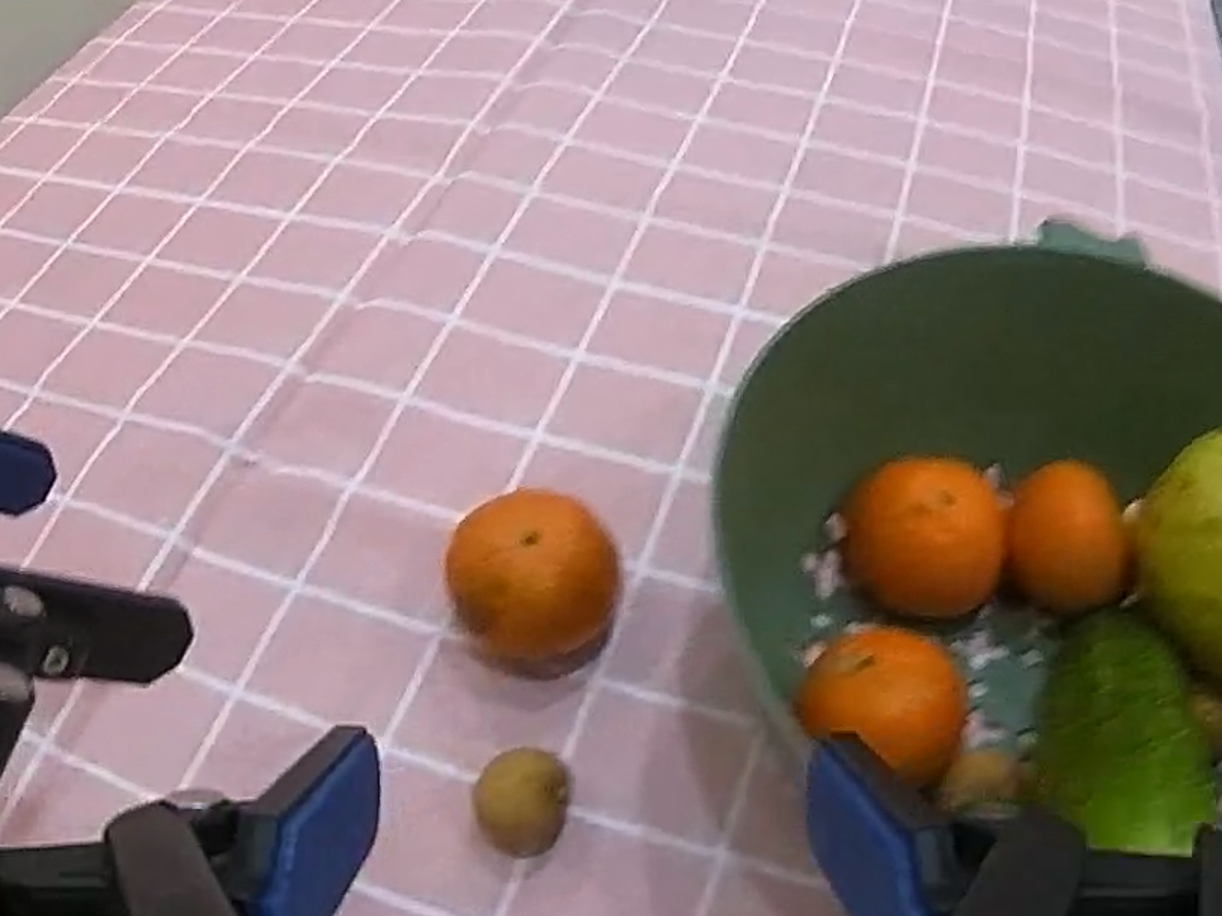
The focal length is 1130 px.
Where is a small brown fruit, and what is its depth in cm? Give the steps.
Position in the image: (523, 799)
Edges: (470, 796), (569, 809)
Size in pixels = sqrt((569 - 470)^2 + (809 - 796)^2) = 100 px
Actual size ≈ 2.4 cm
Distance from the camera = focal length * actual size / size in pixels = 1130 * 2.4 / 100 = 27.1 cm
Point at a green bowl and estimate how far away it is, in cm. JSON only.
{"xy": [1066, 362], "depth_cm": 30.4}
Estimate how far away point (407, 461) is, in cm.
35.4
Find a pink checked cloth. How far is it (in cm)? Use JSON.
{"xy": [540, 106], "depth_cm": 47.5}
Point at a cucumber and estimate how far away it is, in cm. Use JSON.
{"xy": [1127, 746], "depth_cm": 18.4}
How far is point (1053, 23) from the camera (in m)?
0.539
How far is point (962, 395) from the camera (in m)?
0.311
